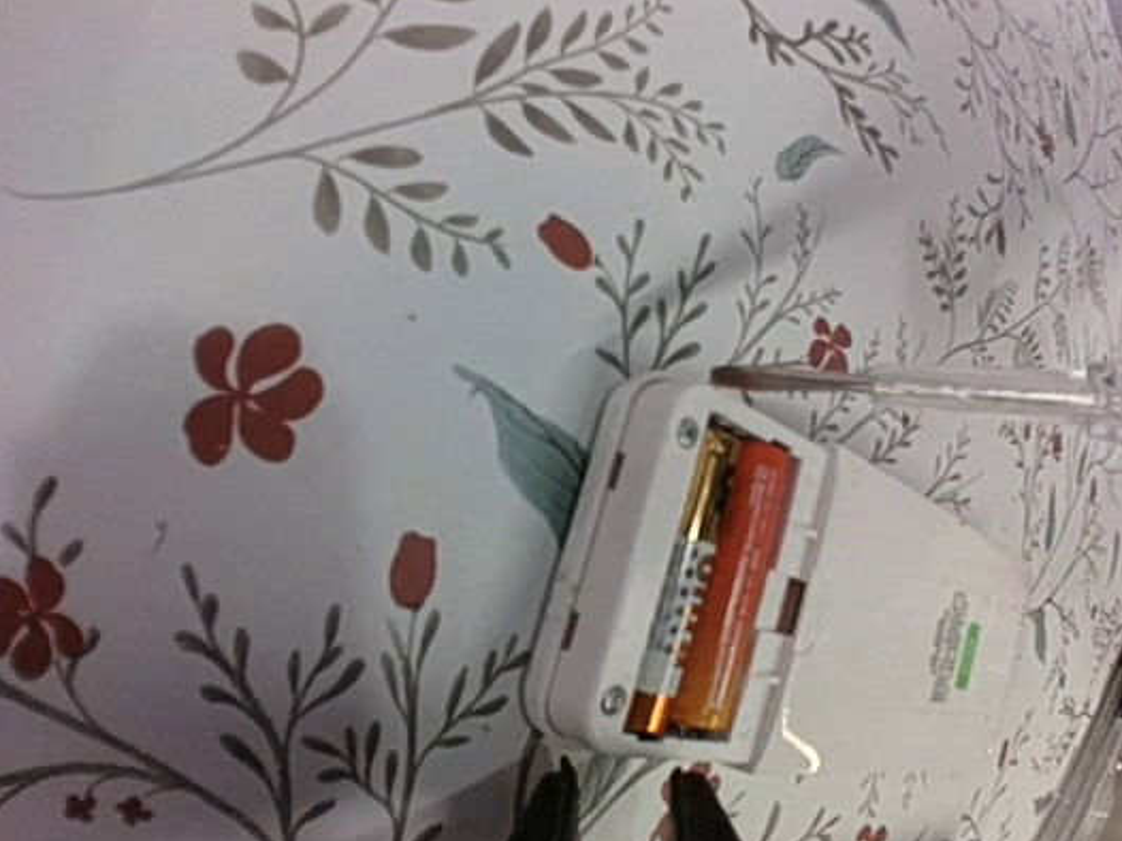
Operator: Hooking the white casing at pixel column 839, row 699 and towing it rightward across the picture would take it which way, toward the centre or away from the centre?
Robot: Away from the centre
Operator: Swinging the camera right or left would put the white casing at pixel column 839, row 699 closer to the centre of view. Which is it?
Robot: Right
